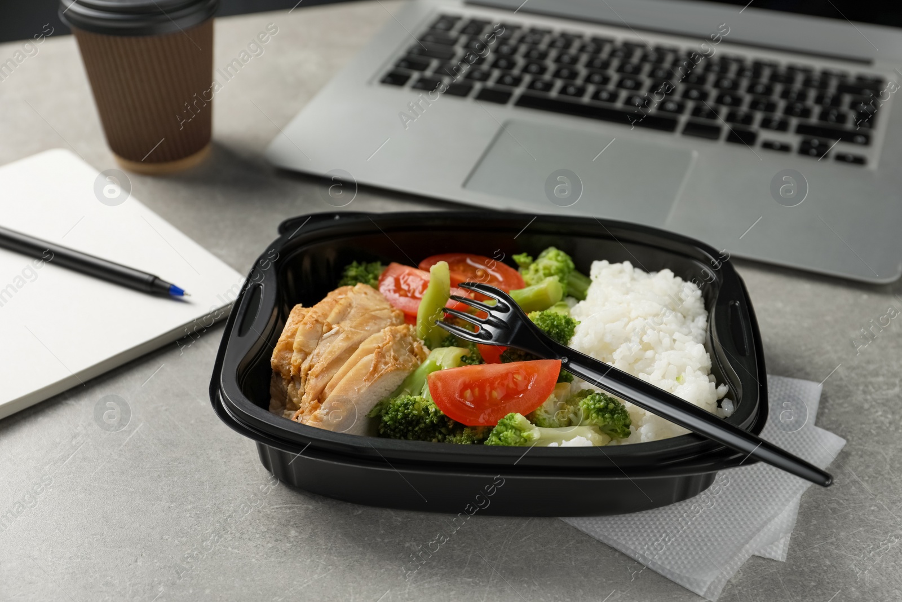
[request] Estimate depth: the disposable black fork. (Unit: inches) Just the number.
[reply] 16.8
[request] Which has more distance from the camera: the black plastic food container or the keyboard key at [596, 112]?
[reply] keyboard key
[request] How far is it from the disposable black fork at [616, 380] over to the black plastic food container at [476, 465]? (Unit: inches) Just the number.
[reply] 2.5
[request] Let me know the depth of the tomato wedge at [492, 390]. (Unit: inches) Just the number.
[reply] 17.4
